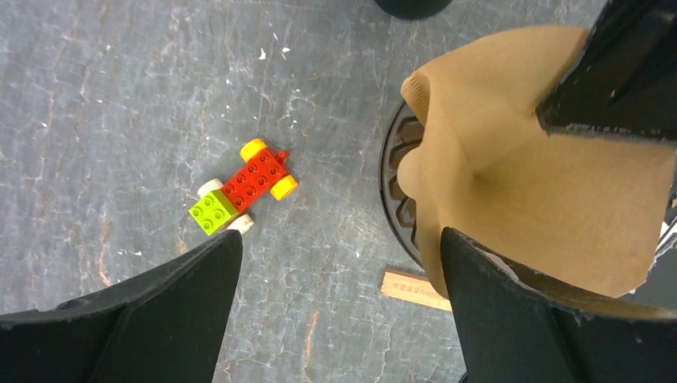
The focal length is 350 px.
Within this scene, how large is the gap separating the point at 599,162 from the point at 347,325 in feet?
0.974

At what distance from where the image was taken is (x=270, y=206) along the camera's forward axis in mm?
370

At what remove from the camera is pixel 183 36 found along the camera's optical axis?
1.192 ft

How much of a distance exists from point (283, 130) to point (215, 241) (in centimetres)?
24.9

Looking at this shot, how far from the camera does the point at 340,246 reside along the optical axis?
1.193 ft

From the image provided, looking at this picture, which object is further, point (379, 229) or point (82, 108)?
point (82, 108)

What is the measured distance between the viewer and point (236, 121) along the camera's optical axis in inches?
14.37

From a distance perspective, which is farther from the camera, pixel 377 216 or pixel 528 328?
pixel 377 216

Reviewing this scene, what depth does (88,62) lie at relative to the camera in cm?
38.3

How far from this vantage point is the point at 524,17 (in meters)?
0.314

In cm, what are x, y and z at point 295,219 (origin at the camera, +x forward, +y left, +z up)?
(36.7, 5.1, -2.9)

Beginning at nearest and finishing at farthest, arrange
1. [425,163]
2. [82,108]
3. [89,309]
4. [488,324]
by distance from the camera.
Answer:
1. [89,309]
2. [488,324]
3. [425,163]
4. [82,108]

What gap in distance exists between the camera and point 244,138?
0.366 metres

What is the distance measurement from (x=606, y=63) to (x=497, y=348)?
0.102 m

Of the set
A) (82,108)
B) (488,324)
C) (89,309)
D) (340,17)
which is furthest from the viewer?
(82,108)

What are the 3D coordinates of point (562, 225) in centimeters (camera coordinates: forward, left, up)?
(15.3, -9.8, -1.5)

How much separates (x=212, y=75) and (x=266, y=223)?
0.549 feet

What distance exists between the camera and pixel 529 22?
0.314 m

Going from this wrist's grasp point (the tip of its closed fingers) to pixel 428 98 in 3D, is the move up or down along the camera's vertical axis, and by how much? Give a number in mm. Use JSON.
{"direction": "up", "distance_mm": 56}

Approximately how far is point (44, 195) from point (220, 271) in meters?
0.429

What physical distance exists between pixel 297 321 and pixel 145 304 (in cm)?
32.6

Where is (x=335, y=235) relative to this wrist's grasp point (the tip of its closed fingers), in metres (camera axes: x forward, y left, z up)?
(0.214, 0.007, -0.027)

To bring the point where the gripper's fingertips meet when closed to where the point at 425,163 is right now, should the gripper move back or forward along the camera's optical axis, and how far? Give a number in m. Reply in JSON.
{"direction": "back", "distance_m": 0.023}

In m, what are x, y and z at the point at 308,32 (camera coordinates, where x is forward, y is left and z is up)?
(0.344, 0.035, 0.160)

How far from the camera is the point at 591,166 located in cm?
14.3

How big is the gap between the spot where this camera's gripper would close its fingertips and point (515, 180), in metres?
0.089

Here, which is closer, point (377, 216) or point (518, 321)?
point (518, 321)
